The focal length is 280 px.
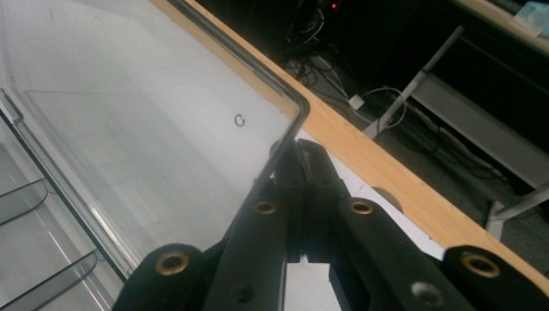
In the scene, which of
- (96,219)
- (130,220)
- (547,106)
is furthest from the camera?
(547,106)

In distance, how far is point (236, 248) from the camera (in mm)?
59

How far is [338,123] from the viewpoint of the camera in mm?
377

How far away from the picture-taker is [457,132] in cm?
147.8

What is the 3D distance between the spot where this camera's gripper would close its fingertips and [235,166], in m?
0.149

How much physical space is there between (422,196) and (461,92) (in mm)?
1257

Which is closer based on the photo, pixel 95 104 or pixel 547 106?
pixel 95 104

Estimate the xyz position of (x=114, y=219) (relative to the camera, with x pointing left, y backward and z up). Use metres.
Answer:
(0.110, -0.194, -0.045)

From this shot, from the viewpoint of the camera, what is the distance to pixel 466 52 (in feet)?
4.029

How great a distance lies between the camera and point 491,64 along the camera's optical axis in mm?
1198

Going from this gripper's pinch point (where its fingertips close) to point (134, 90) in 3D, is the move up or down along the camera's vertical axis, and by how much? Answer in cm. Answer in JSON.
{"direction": "up", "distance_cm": 7.1}

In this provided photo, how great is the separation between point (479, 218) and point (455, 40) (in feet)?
2.835

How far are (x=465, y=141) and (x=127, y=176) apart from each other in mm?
1712

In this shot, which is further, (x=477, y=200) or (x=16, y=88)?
(x=477, y=200)

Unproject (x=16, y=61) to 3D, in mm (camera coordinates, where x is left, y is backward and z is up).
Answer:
(235, -255, 86)

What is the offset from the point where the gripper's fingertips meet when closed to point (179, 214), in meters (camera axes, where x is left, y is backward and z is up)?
(0.079, -0.098, -0.038)

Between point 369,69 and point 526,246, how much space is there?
1159 millimetres

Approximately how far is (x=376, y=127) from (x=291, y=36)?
28.74 inches

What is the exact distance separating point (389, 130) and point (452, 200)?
49.4 cm

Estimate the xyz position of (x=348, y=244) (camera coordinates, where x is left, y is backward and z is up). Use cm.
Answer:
(-1.7, -6.4, -2.0)

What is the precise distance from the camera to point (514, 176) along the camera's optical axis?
1479 mm

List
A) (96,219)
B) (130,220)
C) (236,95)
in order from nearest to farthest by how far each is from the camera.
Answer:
(96,219), (130,220), (236,95)

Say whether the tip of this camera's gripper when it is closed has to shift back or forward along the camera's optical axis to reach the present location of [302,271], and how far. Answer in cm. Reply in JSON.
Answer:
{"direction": "forward", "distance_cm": 9.8}

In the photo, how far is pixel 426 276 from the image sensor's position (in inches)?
1.98

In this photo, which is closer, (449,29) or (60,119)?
(60,119)

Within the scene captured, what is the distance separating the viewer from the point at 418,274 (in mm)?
51

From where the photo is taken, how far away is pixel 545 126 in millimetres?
1191
